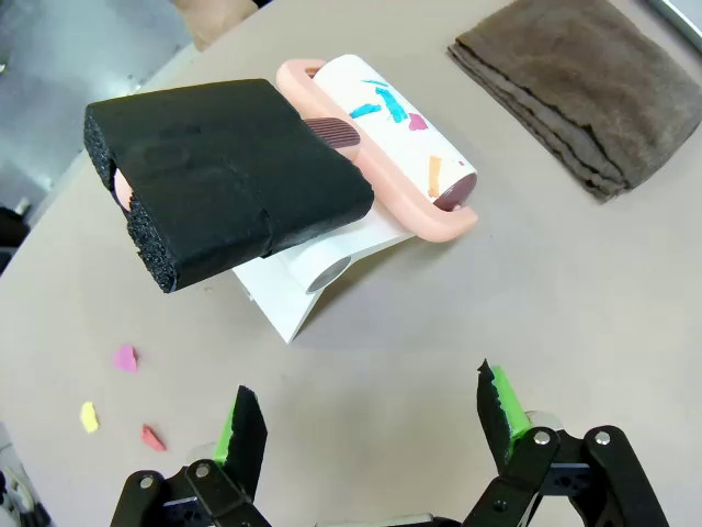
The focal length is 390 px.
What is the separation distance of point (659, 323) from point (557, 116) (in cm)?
15.6

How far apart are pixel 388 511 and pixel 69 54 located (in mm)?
1248

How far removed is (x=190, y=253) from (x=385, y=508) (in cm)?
20.7

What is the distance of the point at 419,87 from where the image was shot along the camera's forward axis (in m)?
0.25

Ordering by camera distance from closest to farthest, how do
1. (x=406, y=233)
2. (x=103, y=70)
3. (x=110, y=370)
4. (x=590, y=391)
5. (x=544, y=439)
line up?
(x=544, y=439), (x=406, y=233), (x=590, y=391), (x=110, y=370), (x=103, y=70)

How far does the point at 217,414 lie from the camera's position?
246 mm

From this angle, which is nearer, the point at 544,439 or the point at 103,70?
the point at 544,439

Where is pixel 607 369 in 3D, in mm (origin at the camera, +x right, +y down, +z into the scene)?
(160, 55, 216)

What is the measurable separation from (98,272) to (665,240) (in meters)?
0.43

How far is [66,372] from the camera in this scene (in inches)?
10.57

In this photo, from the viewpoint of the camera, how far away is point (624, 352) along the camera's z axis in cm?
21.5

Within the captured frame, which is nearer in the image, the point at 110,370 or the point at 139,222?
the point at 139,222

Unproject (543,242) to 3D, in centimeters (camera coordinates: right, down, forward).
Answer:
(11.7, -2.6, 23.0)

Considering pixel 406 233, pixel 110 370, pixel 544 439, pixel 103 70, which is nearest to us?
pixel 544 439

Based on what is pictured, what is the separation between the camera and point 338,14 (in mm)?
268

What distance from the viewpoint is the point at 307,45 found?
0.27 metres

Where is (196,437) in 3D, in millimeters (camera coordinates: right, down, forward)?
(-113, 107, 247)

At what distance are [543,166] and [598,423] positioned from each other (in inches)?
6.78

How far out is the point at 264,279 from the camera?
22.3 centimetres

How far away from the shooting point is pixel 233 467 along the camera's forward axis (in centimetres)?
10.2

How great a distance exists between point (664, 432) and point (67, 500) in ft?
1.64

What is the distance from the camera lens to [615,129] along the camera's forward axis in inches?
8.55
